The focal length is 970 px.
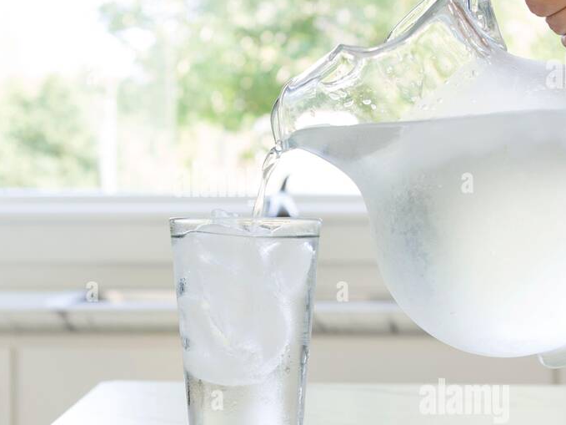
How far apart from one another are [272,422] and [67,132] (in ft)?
6.64

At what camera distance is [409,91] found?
1.83 ft

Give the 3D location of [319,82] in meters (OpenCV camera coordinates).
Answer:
(0.02, -0.07, 0.56)

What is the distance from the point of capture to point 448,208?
0.52 m

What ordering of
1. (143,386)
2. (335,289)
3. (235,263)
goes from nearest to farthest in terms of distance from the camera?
(235,263) → (143,386) → (335,289)

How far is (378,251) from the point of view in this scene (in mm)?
558

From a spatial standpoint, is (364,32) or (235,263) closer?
(235,263)

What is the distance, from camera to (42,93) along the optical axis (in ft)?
7.95

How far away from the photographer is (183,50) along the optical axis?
2.43 metres

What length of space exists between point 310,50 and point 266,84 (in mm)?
139

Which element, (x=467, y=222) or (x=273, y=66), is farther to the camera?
(x=273, y=66)

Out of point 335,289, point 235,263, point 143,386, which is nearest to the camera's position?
point 235,263

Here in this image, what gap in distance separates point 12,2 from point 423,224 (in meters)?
2.12

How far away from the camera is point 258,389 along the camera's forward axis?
19.9 inches

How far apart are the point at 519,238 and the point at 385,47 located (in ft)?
0.47

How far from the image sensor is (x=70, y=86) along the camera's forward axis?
2442mm

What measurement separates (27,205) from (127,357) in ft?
2.73

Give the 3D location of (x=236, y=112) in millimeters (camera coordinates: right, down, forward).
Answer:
(-118, -252, 2440)

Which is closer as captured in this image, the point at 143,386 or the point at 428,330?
the point at 428,330

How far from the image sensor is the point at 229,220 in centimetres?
51

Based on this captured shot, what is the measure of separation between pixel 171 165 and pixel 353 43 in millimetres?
552

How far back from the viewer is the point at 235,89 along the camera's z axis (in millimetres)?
2436

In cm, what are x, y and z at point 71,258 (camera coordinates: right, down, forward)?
(-50, 11, 224)
